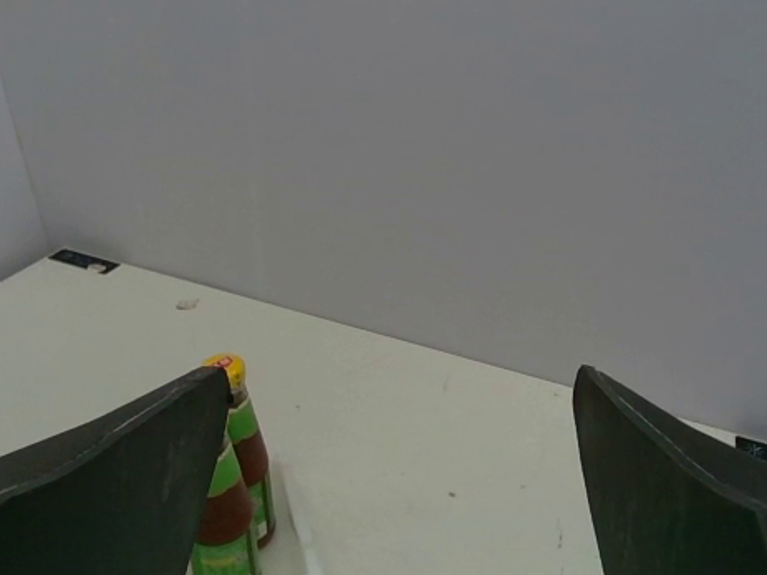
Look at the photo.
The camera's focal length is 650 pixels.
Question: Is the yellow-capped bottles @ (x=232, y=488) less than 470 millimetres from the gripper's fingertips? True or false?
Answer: True.

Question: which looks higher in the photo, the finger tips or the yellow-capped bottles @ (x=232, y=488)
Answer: The finger tips.

